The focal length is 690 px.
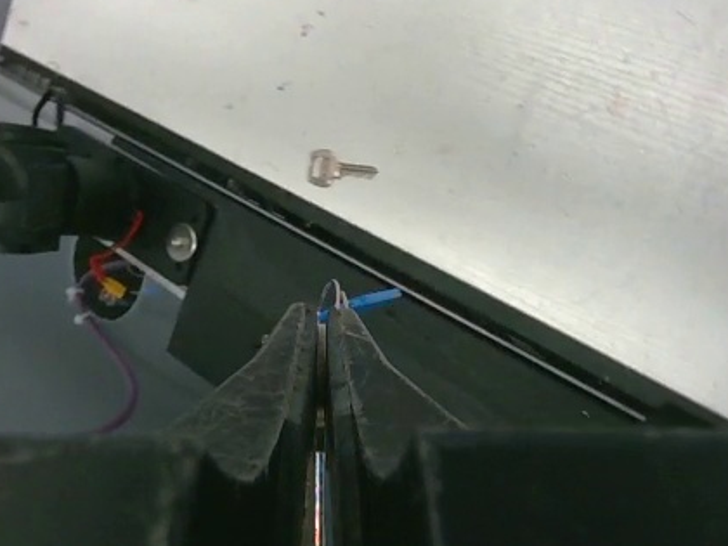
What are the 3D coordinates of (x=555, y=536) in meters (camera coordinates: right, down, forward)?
(0.009, 0.012, 0.032)

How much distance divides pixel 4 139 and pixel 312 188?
20.9 centimetres

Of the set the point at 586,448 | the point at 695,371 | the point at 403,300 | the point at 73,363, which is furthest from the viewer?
the point at 73,363

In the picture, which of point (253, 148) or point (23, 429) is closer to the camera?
point (253, 148)

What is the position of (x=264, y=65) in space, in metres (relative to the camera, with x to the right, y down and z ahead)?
(-0.072, -0.151, 0.485)

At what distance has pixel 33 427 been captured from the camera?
0.63 meters

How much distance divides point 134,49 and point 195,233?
0.574 feet

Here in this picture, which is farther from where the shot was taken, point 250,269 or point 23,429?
point 23,429

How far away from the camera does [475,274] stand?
409 millimetres

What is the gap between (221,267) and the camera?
0.51 m

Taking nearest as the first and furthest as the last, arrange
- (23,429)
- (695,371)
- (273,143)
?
1. (695,371)
2. (273,143)
3. (23,429)

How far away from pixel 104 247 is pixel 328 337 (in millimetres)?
487

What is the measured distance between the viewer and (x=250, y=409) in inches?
3.47

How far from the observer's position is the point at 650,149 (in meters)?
0.36

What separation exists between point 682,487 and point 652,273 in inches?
13.88

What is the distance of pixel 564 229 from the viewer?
381 millimetres

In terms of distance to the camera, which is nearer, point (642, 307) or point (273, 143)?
point (642, 307)

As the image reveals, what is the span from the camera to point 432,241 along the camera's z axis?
16.63 inches

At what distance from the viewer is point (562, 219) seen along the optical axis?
1.252 ft

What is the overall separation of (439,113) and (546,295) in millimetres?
127

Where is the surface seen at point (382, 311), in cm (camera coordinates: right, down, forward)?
(1.1, 2.4, 44.2)

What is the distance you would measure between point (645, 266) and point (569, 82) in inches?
4.26

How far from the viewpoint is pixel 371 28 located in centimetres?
43.9
